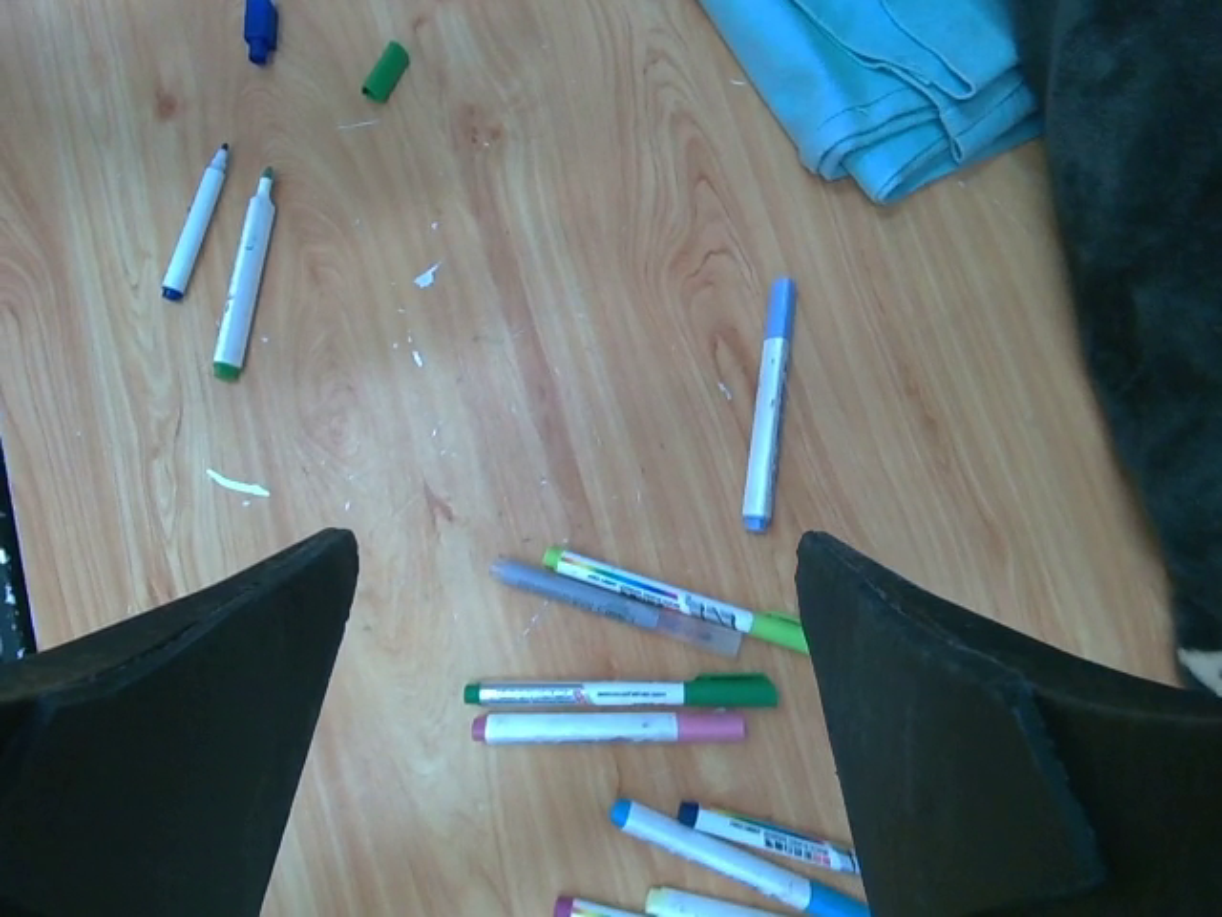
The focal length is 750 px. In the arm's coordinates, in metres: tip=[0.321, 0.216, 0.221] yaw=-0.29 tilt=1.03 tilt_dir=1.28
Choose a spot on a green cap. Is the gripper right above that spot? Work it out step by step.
Green cap: pixel (386, 73)
Going straight down, the gripper lands at: (586, 566)
Offset right in the image ~ -0.107 m
Offset up in the image ~ 0.252 m
Image right, in the arm's axes = (cos(yaw), sin(yaw)) = (cos(-0.29), sin(-0.29)) = (0.958, -0.286)
Image up, in the arm's axes = (-sin(yaw), cos(yaw)) = (0.286, 0.958)
Move = offset right * image right + offset up * image up = -0.107 * (0.958, -0.286) + 0.252 * (0.286, 0.958) = (-0.030, 0.272) m
New position = tip + move = (0.321, 0.216) + (-0.030, 0.272) = (0.291, 0.488) m
Length of the move = sqrt((-0.030)**2 + 0.272**2) = 0.274 m
Lined up (within 0.02 m)? 0.274 >= 0.02, so no
